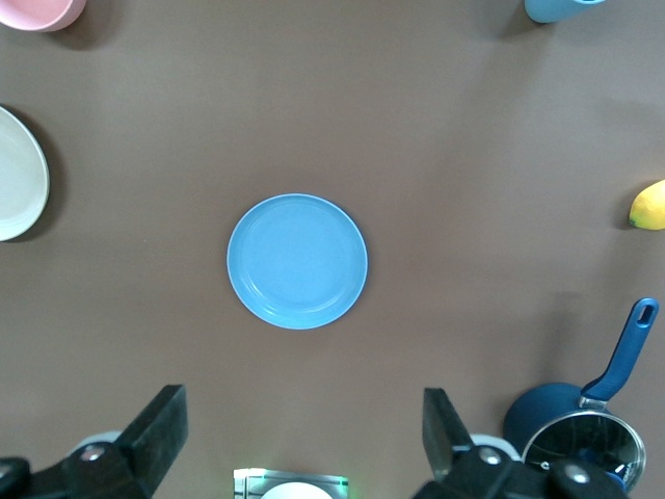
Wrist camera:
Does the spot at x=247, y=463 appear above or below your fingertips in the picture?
below
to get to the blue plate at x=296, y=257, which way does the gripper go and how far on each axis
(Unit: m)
0.041 to the left, then 0.002 up, then 0.425 forward
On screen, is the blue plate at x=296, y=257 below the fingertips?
no
